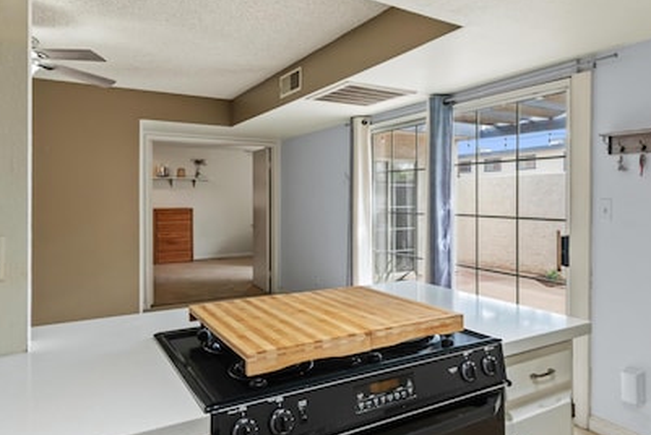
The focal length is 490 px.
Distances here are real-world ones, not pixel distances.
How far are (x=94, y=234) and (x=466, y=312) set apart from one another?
4.50 m

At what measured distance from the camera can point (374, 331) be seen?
1228 millimetres

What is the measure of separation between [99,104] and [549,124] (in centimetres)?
432

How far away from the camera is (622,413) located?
2.52 m

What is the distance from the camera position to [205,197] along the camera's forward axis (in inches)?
432

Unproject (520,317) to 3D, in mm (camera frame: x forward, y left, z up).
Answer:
(1663, -693, -355)

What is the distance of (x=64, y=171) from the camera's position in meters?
5.17

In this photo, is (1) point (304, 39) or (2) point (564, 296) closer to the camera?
(2) point (564, 296)

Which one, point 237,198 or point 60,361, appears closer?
point 60,361

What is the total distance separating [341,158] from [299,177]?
1040mm

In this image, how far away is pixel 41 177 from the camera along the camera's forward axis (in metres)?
5.11

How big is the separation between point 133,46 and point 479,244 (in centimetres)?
296

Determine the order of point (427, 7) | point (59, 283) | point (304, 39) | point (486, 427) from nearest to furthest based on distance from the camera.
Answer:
point (486, 427), point (427, 7), point (304, 39), point (59, 283)

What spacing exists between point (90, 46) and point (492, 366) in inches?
147

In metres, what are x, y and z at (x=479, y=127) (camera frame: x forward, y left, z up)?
(3.65, -1.18, 0.68)

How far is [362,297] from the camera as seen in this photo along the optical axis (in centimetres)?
171

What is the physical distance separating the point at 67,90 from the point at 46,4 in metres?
2.29

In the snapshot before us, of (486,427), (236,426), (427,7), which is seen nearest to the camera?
(236,426)

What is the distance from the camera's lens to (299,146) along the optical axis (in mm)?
6163

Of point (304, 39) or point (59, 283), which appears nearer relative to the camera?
point (304, 39)

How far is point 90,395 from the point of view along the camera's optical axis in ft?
3.67

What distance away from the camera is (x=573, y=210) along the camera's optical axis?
280 centimetres

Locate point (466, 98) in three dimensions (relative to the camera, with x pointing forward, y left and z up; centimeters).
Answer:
(366, -108, 90)
